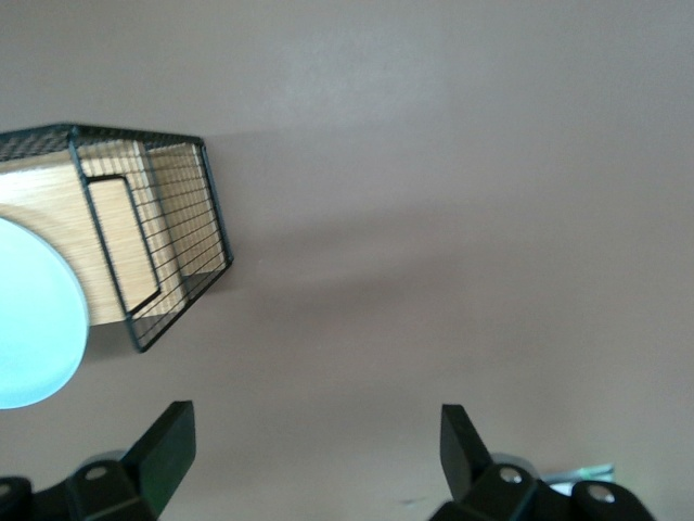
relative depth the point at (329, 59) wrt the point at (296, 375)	-106 millimetres.
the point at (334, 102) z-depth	486 millimetres.
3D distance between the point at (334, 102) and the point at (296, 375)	358 millimetres.
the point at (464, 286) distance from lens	545 millimetres.
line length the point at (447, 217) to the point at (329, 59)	232 millimetres.
